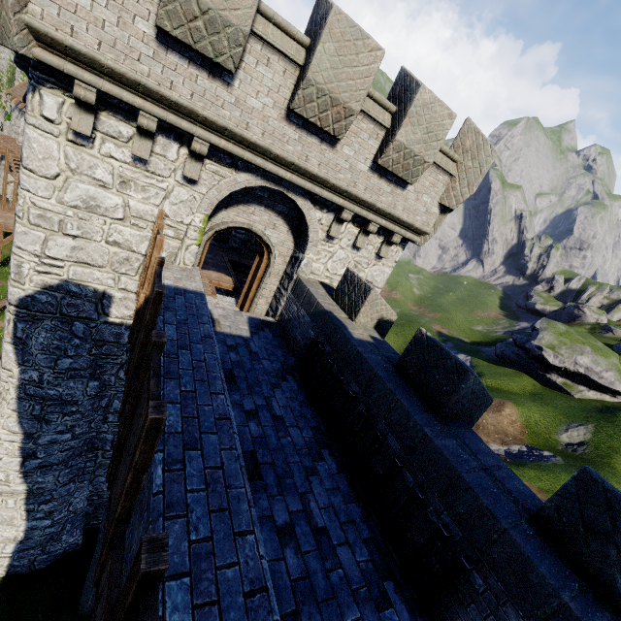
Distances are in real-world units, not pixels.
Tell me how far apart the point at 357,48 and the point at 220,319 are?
22.3ft

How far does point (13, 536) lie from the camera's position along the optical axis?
9273mm

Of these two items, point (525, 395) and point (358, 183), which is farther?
point (525, 395)

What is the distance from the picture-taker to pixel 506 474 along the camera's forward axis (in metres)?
4.57

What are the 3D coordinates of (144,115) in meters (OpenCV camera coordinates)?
(-3.17, -3.70, 5.91)

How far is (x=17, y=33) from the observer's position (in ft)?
15.5

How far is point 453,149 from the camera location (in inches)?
351

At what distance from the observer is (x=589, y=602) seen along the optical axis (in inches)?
124

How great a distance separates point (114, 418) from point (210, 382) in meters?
7.06

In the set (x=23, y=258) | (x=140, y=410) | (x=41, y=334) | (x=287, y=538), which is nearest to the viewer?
(x=140, y=410)

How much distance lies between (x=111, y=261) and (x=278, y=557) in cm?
692

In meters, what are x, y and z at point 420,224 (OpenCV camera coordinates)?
(3.38, -2.63, 9.52)

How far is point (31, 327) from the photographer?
24.0ft

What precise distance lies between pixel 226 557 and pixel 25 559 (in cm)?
1214

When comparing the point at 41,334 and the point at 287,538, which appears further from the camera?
the point at 41,334

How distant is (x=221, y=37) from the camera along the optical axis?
536cm

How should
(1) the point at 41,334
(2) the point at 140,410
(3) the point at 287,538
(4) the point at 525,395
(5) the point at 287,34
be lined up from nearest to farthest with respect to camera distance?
1. (2) the point at 140,410
2. (3) the point at 287,538
3. (5) the point at 287,34
4. (1) the point at 41,334
5. (4) the point at 525,395

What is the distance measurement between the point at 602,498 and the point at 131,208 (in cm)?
911

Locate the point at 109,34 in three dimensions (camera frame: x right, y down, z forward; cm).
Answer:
(-333, -456, 513)

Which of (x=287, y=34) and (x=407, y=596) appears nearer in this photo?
(x=407, y=596)

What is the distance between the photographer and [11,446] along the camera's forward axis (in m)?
8.25

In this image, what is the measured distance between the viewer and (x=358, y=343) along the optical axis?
6.54 meters

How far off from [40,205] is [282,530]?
24.7ft
